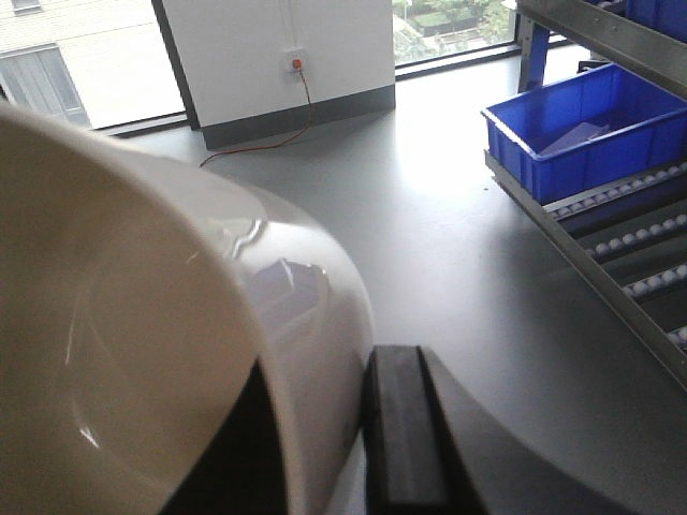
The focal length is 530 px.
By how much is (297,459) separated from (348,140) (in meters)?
2.323

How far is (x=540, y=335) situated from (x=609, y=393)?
214mm

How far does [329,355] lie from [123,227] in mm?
95

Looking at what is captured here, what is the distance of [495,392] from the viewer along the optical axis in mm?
1297

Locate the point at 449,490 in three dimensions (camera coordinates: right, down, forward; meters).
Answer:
(0.016, 0.036, 0.076)

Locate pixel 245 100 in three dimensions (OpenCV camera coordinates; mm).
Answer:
(-443, -648, 2499)

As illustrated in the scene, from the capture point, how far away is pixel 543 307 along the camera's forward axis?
1.489m

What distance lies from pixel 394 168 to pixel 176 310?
2009mm

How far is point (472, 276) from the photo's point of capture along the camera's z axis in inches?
63.54

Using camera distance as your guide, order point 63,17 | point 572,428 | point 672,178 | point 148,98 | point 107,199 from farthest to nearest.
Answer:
point 148,98 > point 63,17 > point 672,178 > point 572,428 > point 107,199

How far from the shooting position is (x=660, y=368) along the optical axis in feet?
4.283

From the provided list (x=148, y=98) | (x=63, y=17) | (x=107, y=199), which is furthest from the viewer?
(x=148, y=98)

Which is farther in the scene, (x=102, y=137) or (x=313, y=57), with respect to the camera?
(x=313, y=57)

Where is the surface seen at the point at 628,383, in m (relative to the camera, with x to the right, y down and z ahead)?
(0.695, 0.351, 1.278)

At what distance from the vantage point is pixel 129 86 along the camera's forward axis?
2.650 meters

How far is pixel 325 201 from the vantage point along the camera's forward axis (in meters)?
2.007

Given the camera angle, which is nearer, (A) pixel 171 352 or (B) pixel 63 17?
(A) pixel 171 352

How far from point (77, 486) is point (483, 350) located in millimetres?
1332

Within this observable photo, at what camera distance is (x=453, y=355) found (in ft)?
4.569

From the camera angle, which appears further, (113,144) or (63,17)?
(63,17)

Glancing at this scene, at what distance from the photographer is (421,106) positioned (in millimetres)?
2537

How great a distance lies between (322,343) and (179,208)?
3.4 cm

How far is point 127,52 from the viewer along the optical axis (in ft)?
8.389
